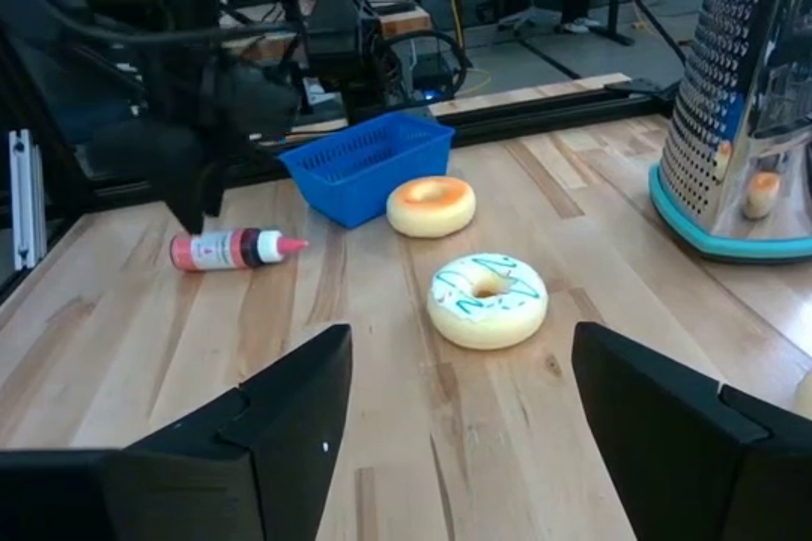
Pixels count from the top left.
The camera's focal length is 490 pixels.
- Euclidean distance to the white-iced donut located at (x=487, y=290) from fingertips: 9.3 inches
- Euclidean distance to the blue basket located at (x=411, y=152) from fingertips: 15.2 inches
- Euclidean distance to the plain glazed donut located at (x=432, y=203) from fingertips: 13.2 inches
- Euclidean distance to the pink-tipped bottle from fingertips: 14.1 inches
